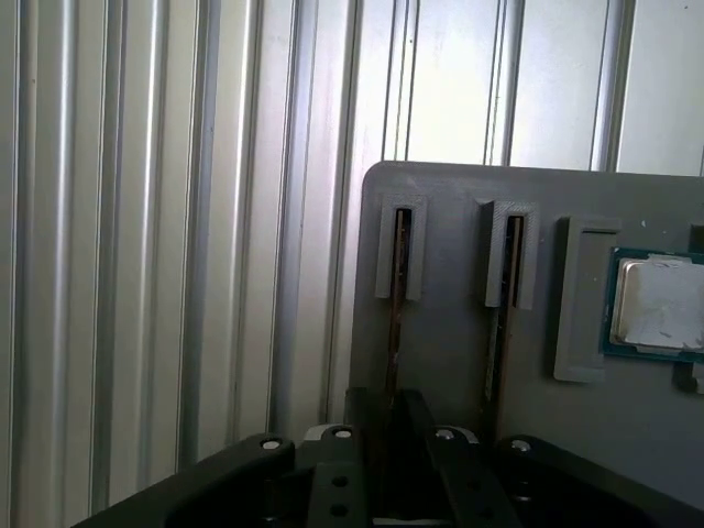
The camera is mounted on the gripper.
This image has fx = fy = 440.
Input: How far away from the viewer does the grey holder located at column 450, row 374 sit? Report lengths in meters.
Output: 0.164
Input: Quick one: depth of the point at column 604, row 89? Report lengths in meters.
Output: 0.158
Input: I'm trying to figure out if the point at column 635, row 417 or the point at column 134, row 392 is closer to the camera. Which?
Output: point at column 635, row 417
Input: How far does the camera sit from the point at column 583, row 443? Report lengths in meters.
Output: 0.161
